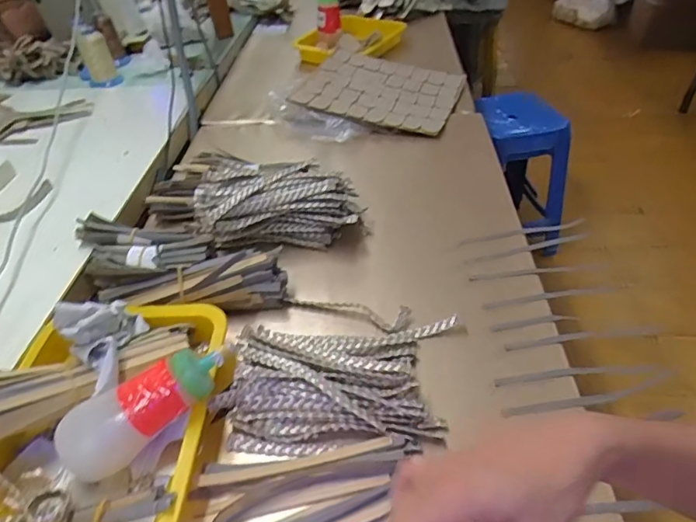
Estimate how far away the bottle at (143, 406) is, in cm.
44.8
